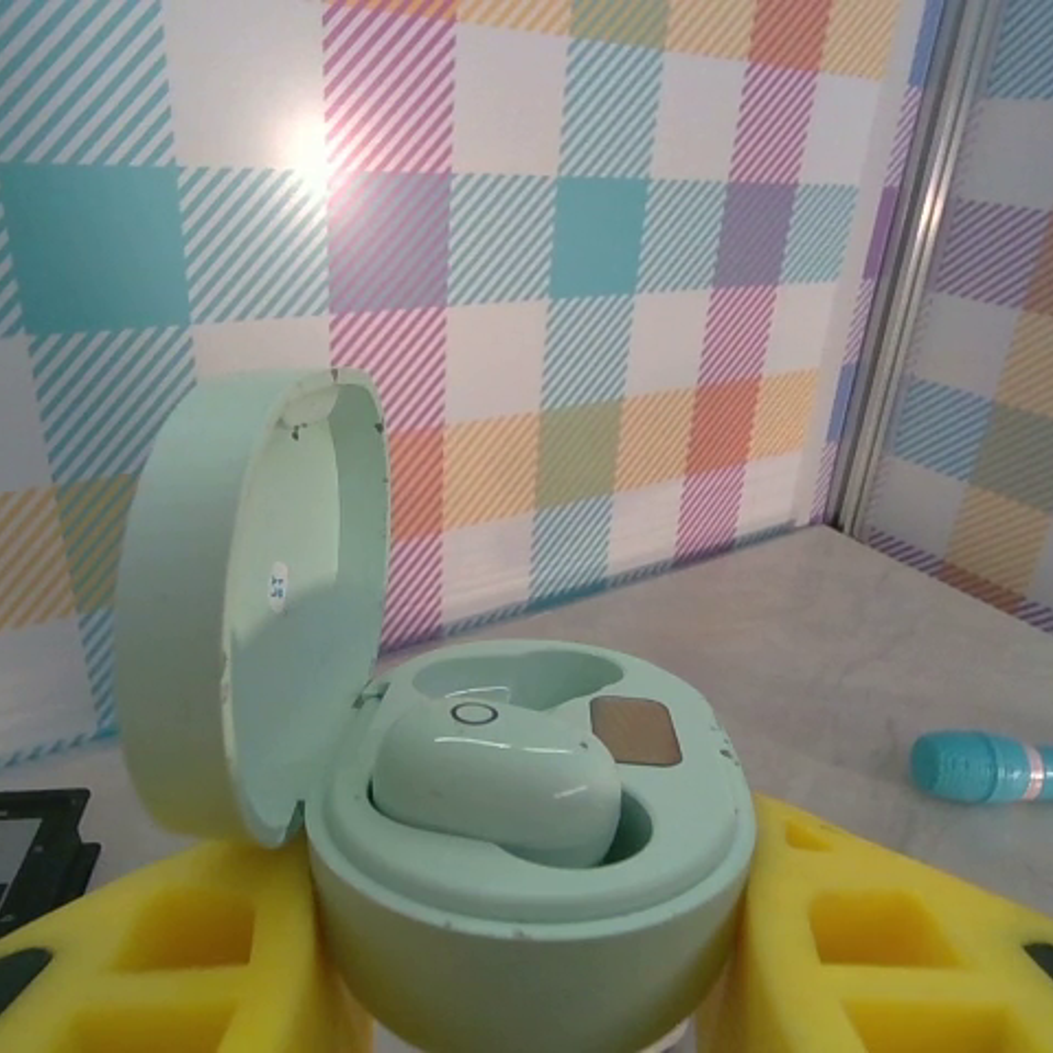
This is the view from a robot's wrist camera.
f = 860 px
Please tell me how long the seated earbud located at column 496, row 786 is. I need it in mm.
About 20 mm.
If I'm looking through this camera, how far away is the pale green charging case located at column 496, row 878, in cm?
About 6.0 cm.
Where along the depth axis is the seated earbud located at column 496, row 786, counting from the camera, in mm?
About 66 mm.
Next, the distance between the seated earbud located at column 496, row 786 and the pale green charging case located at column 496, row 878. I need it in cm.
About 0.7 cm.
